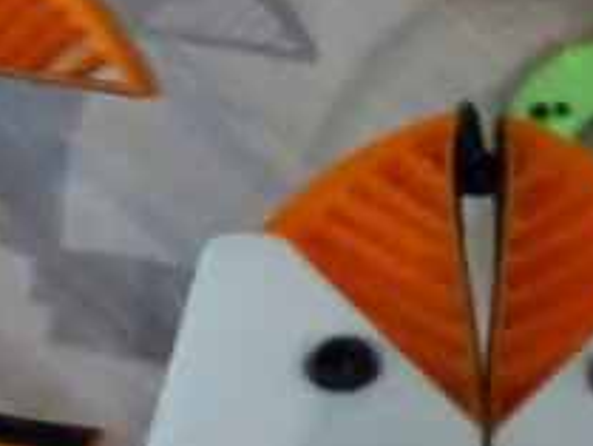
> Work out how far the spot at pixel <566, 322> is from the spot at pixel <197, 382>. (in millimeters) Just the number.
52
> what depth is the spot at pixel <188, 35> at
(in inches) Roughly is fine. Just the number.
17
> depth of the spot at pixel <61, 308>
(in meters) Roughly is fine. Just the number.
0.48
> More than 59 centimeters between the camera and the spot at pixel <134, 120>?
no
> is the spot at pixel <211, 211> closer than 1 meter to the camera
yes
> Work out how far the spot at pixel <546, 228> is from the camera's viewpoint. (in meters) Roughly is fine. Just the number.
0.16
